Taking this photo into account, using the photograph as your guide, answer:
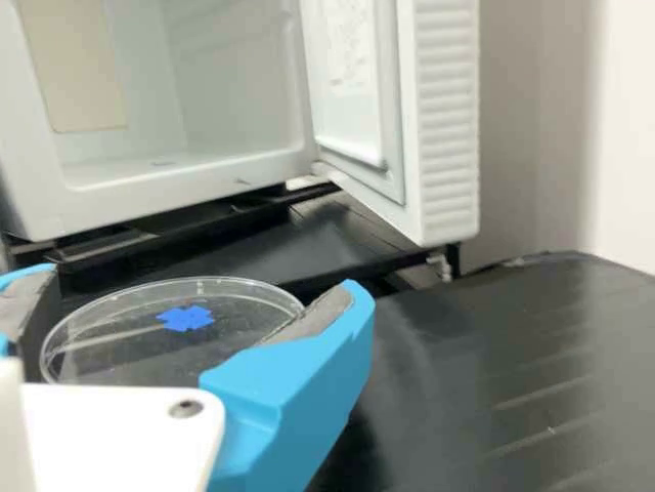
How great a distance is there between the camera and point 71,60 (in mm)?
585

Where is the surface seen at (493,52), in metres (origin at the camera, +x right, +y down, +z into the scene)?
(0.125, -0.150, 0.349)

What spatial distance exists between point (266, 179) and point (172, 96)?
11.29 inches

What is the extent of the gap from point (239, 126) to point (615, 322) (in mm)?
516

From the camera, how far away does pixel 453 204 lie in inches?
9.66

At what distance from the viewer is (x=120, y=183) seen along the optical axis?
0.388m

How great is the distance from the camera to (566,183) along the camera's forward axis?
1.008 feet

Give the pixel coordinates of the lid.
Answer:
(124, 332)

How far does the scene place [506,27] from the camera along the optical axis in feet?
1.091

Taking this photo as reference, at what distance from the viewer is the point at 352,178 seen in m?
0.390

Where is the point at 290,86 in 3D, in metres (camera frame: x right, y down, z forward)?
(-0.049, -0.187, 0.526)

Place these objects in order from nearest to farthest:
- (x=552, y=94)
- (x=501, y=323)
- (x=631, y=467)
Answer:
(x=631, y=467) → (x=501, y=323) → (x=552, y=94)

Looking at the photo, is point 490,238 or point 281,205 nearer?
point 490,238

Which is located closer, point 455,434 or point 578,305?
point 455,434

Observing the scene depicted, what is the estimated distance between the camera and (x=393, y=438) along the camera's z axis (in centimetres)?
15.8

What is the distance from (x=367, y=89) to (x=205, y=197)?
216 millimetres

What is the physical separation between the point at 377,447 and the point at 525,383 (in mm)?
66

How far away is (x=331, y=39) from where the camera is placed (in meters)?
0.388
